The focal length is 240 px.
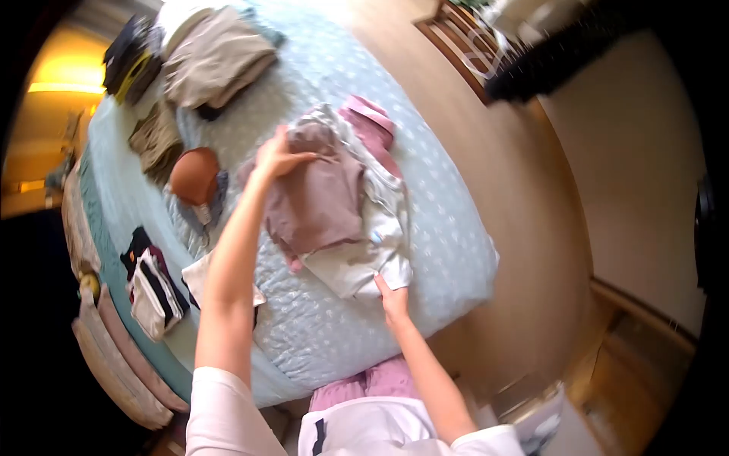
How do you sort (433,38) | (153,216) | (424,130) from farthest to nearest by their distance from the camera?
(433,38)
(153,216)
(424,130)

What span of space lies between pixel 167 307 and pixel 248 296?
49.6cm

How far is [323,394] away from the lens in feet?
1.81

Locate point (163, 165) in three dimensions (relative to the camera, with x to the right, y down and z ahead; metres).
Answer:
(-0.560, -0.199, 0.496)

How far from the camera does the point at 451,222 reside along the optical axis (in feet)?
1.60

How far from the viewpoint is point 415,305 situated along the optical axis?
53.9 cm

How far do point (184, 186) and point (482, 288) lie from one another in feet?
2.59

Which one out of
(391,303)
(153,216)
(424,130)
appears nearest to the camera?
(391,303)

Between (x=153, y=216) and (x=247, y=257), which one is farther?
(x=153, y=216)

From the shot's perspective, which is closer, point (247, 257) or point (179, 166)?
point (247, 257)

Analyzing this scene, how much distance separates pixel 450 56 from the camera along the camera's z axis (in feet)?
3.04

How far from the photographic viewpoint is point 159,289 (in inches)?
20.37

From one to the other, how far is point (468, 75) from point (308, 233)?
3.900 ft

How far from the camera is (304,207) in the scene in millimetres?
459

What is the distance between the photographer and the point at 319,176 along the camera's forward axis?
1.482ft

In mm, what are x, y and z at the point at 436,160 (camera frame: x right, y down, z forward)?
(181, -162, 482)

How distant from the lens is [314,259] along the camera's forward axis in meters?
0.51

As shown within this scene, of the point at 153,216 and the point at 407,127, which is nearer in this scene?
the point at 407,127

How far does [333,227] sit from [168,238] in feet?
1.74

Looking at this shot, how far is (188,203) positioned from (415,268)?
57.4cm

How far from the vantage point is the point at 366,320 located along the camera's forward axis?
0.55 meters

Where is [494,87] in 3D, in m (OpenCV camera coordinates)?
(0.658, -0.692, 0.800)

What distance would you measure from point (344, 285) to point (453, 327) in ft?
2.89
